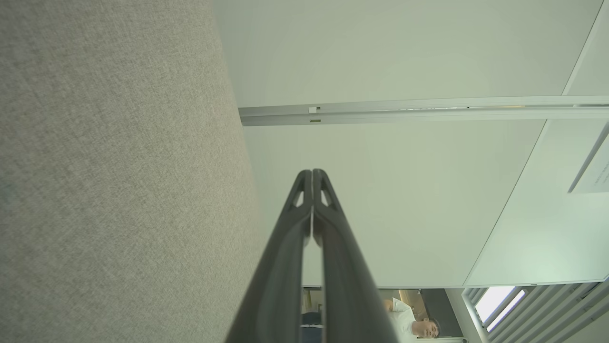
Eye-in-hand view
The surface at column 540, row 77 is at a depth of 59.4 cm.
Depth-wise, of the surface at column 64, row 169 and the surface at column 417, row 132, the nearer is the surface at column 64, row 169.
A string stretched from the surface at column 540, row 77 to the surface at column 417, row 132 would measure 33.6 cm.
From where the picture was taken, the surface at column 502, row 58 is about 58.1 cm away.
